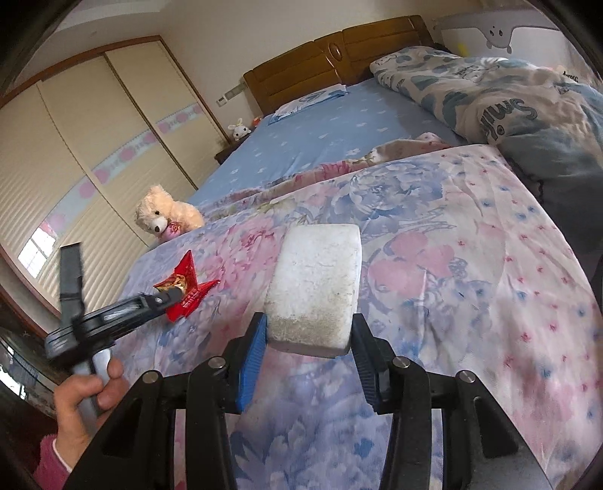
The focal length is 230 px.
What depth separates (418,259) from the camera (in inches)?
6.77

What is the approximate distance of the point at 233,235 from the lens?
352 millimetres

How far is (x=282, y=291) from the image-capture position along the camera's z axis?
125 millimetres

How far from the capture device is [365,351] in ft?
0.29

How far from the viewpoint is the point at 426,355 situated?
4.78 inches

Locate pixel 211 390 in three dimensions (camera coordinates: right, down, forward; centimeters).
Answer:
(-3.1, 4.3, 6.2)

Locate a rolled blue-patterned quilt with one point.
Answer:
(509,98)

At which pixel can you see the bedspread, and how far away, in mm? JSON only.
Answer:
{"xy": [471, 287], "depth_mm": 133}

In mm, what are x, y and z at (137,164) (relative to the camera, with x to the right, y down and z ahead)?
(-1282, -714, 1309)

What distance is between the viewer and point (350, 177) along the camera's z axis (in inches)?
12.12

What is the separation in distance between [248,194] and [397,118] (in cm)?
55.4

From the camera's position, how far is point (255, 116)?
202.5cm

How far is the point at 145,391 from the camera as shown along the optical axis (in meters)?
0.05

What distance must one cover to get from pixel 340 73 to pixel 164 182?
69.24 inches

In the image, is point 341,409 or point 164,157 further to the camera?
point 164,157

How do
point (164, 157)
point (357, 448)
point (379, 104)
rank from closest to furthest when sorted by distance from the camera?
point (357, 448) < point (379, 104) < point (164, 157)

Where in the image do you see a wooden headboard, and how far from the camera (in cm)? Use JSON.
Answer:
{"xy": [302, 72], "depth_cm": 158.6}

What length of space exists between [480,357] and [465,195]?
16.2cm

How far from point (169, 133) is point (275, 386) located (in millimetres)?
2212

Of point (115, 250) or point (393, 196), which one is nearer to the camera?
point (393, 196)

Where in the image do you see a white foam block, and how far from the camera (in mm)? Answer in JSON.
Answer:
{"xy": [317, 279], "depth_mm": 125}
